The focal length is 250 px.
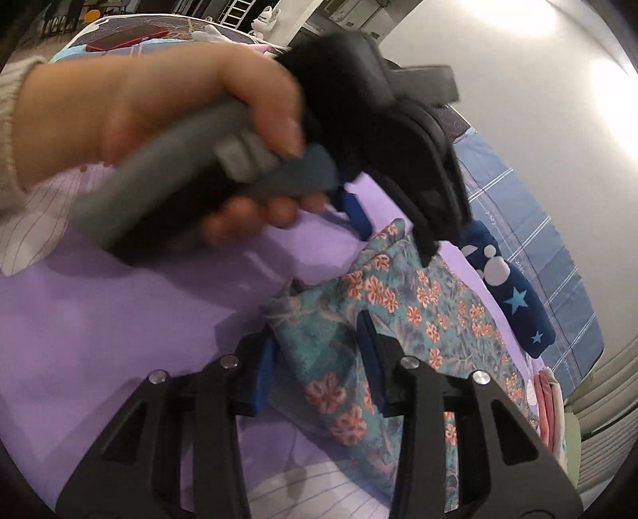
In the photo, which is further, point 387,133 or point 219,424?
point 387,133

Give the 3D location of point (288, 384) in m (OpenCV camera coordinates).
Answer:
(-0.015, 0.061, 0.102)

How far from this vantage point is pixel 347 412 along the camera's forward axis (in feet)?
0.296

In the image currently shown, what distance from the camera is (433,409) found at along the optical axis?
5.0 centimetres

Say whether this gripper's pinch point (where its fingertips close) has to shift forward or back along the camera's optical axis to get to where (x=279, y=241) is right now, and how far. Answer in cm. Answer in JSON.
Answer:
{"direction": "forward", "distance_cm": 2.8}

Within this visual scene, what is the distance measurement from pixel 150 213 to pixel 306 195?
2.58 inches

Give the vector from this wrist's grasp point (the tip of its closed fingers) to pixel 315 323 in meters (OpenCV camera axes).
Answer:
(-0.003, -0.006, -0.026)

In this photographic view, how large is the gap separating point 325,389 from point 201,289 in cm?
7.2

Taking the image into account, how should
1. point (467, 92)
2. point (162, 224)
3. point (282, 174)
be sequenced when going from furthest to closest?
1. point (467, 92)
2. point (282, 174)
3. point (162, 224)

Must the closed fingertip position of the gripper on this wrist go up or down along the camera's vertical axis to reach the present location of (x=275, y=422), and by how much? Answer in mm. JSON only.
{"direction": "down", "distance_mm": 37}

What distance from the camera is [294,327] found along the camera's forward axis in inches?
3.83

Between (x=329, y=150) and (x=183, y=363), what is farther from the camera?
(x=329, y=150)

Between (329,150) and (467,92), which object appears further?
(467,92)

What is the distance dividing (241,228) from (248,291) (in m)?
0.042

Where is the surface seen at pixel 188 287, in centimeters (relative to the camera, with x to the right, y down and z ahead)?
(-6.2, 1.6, 10.4)

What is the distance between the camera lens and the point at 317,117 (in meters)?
0.092

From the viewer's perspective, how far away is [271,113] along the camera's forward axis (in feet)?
0.244

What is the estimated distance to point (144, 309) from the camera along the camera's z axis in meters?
0.084

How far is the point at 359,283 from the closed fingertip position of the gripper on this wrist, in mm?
36

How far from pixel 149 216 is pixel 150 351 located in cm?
5.4

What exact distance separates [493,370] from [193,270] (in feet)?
1.082

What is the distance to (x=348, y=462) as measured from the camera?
89 mm

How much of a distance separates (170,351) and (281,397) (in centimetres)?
5.3

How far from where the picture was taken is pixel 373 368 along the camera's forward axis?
80 millimetres

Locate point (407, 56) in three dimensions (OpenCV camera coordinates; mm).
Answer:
(620, -1385, 1229)

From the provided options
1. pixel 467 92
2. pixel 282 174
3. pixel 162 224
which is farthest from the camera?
pixel 467 92

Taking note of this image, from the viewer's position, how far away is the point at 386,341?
0.295 ft
